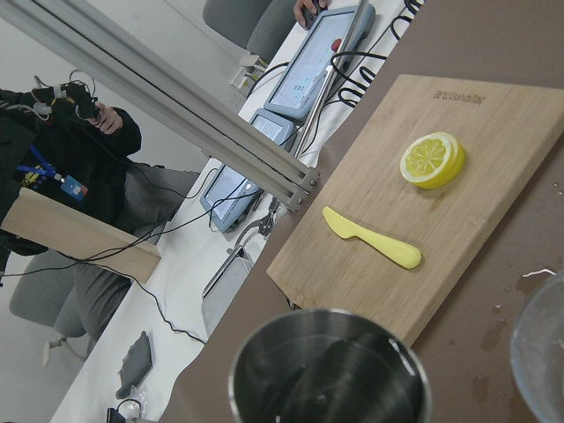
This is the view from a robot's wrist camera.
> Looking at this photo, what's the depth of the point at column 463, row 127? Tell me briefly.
399 millimetres.
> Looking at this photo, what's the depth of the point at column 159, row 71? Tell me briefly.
469 millimetres.
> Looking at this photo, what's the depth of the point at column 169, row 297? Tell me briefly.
1097 millimetres.
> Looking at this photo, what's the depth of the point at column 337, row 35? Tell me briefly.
828 millimetres.
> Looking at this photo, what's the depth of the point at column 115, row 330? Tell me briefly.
1344 millimetres.
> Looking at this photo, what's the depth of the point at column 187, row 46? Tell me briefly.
2274 millimetres.
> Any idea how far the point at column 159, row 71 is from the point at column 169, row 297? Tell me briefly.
754 millimetres or so.
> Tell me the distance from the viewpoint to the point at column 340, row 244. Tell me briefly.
478 millimetres or so.
